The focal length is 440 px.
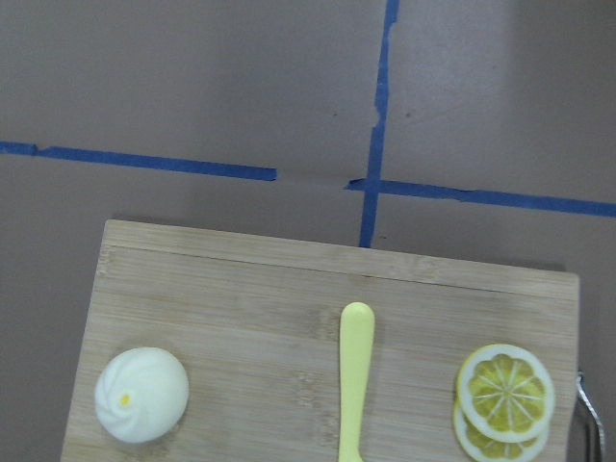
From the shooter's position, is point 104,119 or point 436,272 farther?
point 104,119

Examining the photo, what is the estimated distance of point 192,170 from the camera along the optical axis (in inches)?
13.34

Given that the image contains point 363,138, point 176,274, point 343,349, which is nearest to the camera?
point 343,349

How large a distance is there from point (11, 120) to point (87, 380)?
217mm

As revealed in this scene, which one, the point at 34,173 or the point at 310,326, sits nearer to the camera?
the point at 310,326

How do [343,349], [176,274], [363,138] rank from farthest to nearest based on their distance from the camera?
[363,138]
[176,274]
[343,349]

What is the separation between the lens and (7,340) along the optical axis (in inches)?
13.03

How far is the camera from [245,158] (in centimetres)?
33.7

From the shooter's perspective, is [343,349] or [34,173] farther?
[34,173]

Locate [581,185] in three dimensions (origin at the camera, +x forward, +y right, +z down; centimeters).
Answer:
(31.5, 19.3, -3.1)

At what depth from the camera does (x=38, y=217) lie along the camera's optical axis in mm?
343

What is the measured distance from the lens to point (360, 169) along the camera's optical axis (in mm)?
329

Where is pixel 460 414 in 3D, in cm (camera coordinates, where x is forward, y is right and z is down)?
(27.8, 9.5, 11.6)

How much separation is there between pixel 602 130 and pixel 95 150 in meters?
0.379

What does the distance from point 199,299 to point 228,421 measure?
0.268 feet

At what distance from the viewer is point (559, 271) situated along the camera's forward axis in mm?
294

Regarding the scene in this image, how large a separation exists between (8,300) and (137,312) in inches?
4.40

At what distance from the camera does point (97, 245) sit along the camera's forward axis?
336 millimetres

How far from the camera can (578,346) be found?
0.984ft

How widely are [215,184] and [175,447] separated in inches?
7.20

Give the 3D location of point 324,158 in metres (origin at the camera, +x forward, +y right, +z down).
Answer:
(0.332, 0.012, -0.053)

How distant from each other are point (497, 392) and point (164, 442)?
0.216m

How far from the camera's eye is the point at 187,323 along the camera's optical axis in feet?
0.997
